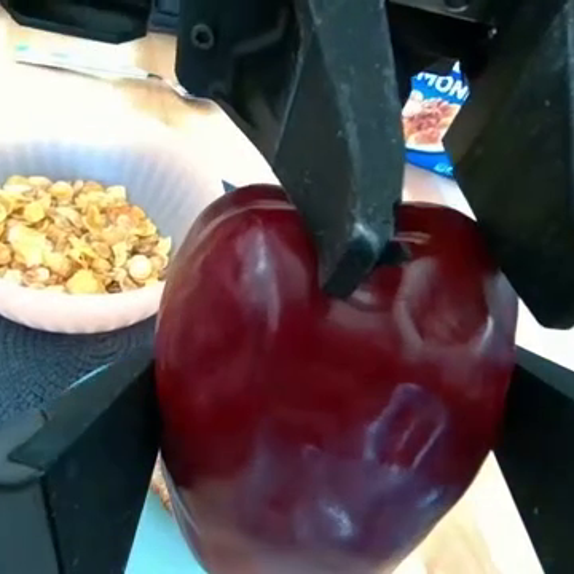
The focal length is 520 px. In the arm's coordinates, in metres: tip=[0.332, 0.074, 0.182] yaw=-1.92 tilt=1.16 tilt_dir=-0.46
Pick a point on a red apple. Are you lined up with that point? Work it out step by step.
Red apple: pixel (334, 397)
Where the gripper would land, going straight down: (308, 370)
Offset right in the picture ≈ -0.005 m, ignoring height (the point only appears right of the landing spot because of the viewpoint)
Offset up in the picture ≈ -0.021 m
Picture right, in the arm's axes = (cos(yaw), sin(yaw)) = (cos(-1.92), sin(-1.92)) = (-0.342, -0.940)
Picture up, in the arm's axes = (-sin(yaw), cos(yaw)) = (0.940, -0.342)
Move = offset right · picture right + offset up · picture up = -0.005 · (-0.342, -0.940) + (-0.021) · (0.940, -0.342) = (-0.018, 0.012) m
Goal = tip + move = (0.332, 0.074) + (-0.018, 0.012) = (0.314, 0.086) m
Length of the move = √((-0.018)² + 0.012²) = 0.022 m
Lined up (within 0.02 m)? 0.022 ≥ 0.02, so no
